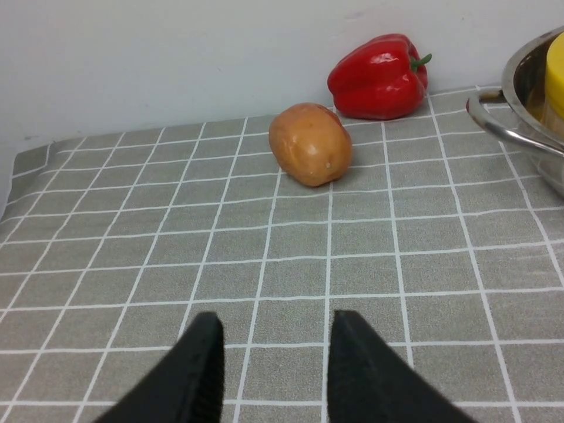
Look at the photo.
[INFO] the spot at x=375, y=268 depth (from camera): 14.0 inches
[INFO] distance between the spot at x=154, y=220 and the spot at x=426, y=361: 9.9 inches
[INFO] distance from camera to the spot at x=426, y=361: 11.5 inches
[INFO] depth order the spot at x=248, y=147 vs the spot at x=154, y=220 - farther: the spot at x=248, y=147
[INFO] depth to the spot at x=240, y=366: 12.1 inches
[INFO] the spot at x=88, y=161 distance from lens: 21.7 inches
